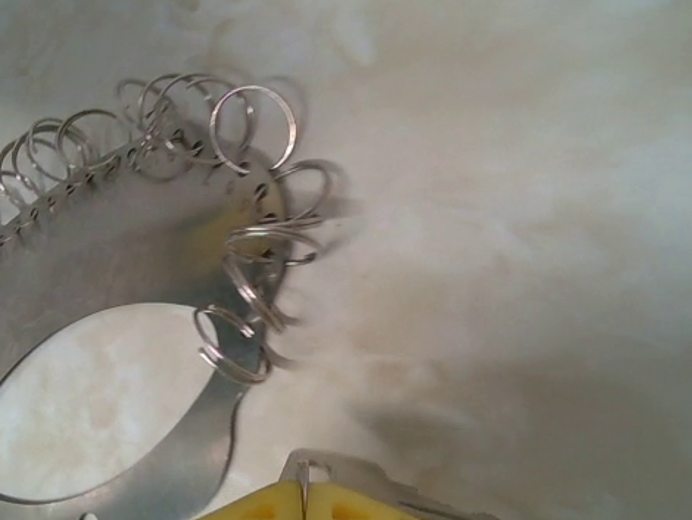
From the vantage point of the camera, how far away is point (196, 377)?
150 mm

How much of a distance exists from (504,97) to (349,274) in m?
0.051

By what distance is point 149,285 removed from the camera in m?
0.165

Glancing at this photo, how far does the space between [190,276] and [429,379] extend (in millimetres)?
74

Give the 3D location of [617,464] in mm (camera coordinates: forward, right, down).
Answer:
(104, 48, 36)

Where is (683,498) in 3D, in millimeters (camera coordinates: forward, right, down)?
(98, 57, 40)

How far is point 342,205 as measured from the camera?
143 mm

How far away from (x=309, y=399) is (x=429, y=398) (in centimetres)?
2.9

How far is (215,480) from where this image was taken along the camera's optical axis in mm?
139

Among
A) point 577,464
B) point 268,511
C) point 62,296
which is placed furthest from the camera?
point 62,296

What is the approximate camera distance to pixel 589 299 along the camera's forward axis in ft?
0.370

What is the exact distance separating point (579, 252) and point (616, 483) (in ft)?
0.141

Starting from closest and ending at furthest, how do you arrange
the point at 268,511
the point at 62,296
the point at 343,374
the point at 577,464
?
1. the point at 268,511
2. the point at 577,464
3. the point at 343,374
4. the point at 62,296

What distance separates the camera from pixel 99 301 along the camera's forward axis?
0.570 feet

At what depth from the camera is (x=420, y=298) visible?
0.419ft

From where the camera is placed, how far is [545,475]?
0.355 ft

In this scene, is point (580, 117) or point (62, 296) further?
point (62, 296)

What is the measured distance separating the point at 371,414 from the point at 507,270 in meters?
0.042

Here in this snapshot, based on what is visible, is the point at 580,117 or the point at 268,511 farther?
the point at 580,117

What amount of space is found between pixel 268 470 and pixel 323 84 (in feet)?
0.323

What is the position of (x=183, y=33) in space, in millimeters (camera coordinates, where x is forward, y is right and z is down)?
(185, -52, -72)

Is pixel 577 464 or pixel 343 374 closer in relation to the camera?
pixel 577 464

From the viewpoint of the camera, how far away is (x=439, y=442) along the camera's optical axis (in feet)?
0.388
